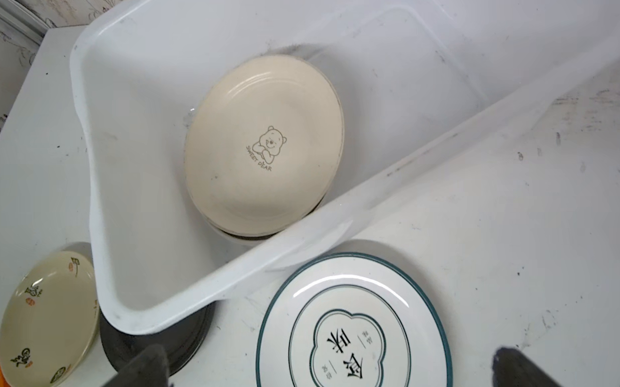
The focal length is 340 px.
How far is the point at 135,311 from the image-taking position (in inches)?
9.62

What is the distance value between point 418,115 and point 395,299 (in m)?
0.19

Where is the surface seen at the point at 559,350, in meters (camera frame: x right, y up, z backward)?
(0.210, -0.123, -0.278)

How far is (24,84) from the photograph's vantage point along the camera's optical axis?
0.63m

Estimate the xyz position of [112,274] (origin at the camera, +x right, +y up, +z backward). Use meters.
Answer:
(-0.145, -0.055, -0.260)

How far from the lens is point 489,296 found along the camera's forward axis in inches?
11.99

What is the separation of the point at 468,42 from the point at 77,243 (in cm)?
55.8

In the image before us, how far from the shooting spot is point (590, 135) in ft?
1.02

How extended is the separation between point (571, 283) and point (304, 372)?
256 mm

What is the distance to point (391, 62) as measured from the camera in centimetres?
40.2

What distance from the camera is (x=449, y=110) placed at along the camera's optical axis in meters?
0.36

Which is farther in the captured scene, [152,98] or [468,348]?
[152,98]

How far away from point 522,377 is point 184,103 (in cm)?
46.5

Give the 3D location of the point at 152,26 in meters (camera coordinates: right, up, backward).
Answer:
(-0.172, 0.173, -0.370)

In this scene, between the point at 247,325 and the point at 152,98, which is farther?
the point at 152,98

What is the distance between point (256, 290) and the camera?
0.37 m

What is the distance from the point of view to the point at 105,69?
36.7 cm

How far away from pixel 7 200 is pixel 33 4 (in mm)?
363

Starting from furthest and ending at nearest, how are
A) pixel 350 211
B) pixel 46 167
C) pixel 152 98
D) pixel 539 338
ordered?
pixel 46 167, pixel 152 98, pixel 539 338, pixel 350 211

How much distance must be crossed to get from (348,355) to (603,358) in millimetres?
211

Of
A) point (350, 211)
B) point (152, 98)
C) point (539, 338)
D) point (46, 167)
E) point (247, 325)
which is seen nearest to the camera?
point (350, 211)

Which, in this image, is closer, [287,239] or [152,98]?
[287,239]

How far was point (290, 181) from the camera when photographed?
15.18 inches
